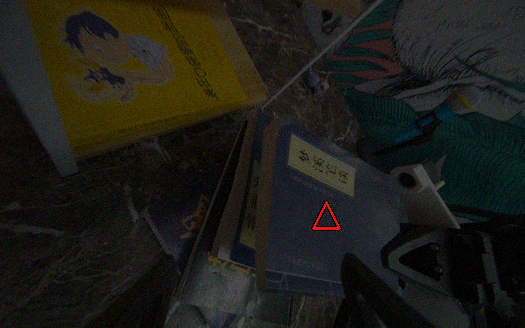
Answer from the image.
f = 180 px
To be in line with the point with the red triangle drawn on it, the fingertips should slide 6 centimeters right.
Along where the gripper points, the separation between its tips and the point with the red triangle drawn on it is 7 centimeters.
